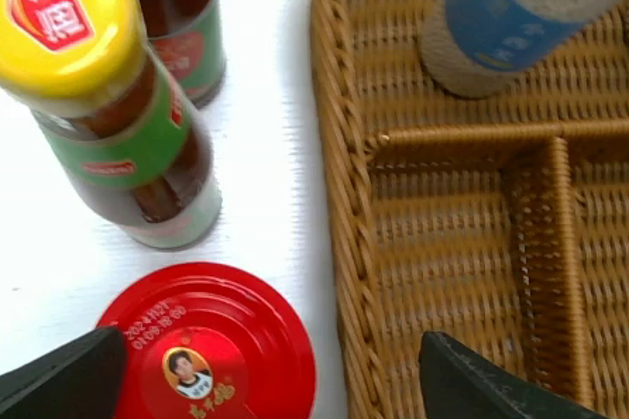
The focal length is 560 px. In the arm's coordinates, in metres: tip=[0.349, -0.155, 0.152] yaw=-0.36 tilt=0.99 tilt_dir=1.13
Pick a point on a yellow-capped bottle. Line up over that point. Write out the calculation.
Yellow-capped bottle: at (52, 17)
Going straight down, the gripper lands at: (268, 342)
Error right in the image ≈ -0.044 m
Error up in the image ≈ 0.061 m
Image right, in the arm's axes = (cos(yaw), sin(yaw)) = (cos(-0.36), sin(-0.36)) = (0.936, -0.352)
Image up, in the arm's axes = (-sin(yaw), cos(yaw)) = (0.352, 0.936)
Move = error right × image right + error up × image up = -0.044 × (0.936, -0.352) + 0.061 × (0.352, 0.936) = (-0.020, 0.073) m
New position = tip + move = (0.349, -0.155) + (-0.020, 0.073) = (0.329, -0.082) m
Length of the move = √((-0.020)² + 0.073²) = 0.076 m
Lined up before moving (within 0.02 m)? 0.076 ≥ 0.02, so no
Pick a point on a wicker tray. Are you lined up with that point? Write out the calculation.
Wicker tray: at (554, 222)
Going straight down, the gripper lands at: (268, 342)
Error right in the image ≈ 0.140 m
Error up in the image ≈ 0.055 m
Image right, in the arm's axes = (cos(yaw), sin(yaw)) = (cos(-0.36), sin(-0.36)) = (0.936, -0.352)
Image up, in the arm's axes = (-sin(yaw), cos(yaw)) = (0.352, 0.936)
Move = error right × image right + error up × image up = 0.140 × (0.936, -0.352) + 0.055 × (0.352, 0.936) = (0.150, 0.002) m
New position = tip + move = (0.349, -0.155) + (0.150, 0.002) = (0.499, -0.153) m
Length of the move = √(0.150² + 0.002²) = 0.150 m
Lined up (within 0.02 m)? 0.150 ≥ 0.02, so no
